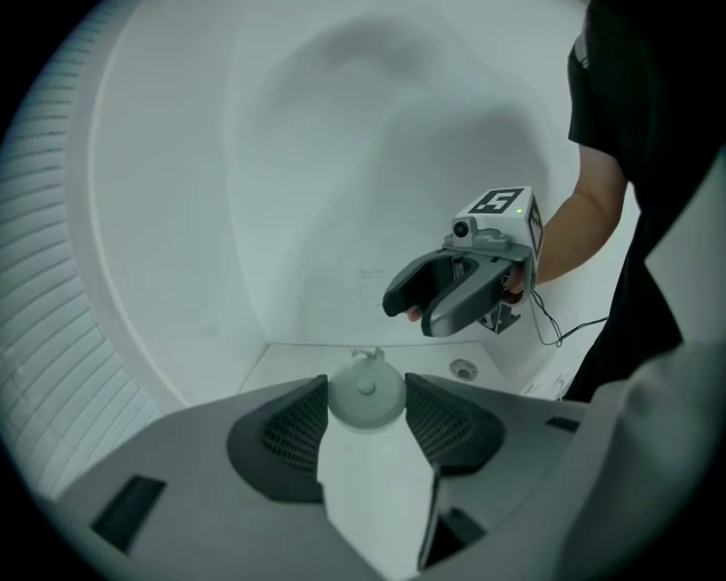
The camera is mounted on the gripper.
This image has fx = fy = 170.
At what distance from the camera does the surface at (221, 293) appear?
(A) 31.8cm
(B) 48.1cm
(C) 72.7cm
A

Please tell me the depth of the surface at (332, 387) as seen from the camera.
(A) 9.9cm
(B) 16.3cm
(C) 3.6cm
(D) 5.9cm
A

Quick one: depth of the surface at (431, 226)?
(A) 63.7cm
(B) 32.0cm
B

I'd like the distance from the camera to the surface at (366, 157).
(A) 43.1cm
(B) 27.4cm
B

